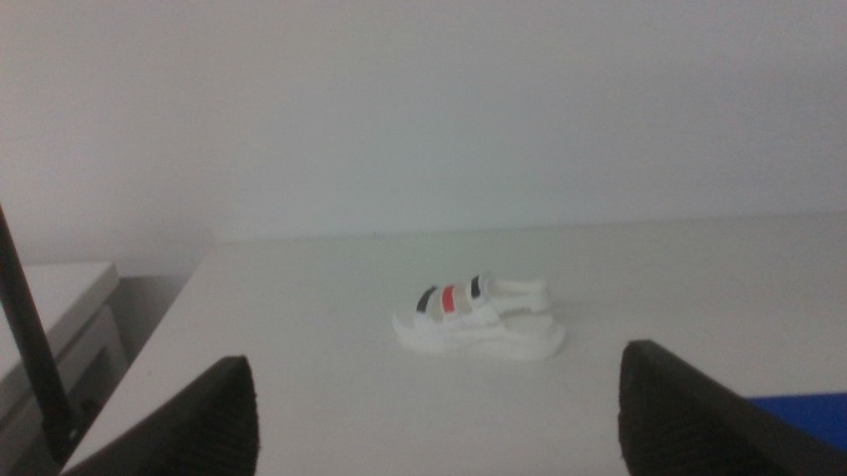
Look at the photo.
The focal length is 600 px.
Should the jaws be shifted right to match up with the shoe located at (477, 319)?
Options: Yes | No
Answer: Yes
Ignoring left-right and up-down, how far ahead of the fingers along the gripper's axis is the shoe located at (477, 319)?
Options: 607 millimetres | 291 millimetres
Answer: 291 millimetres
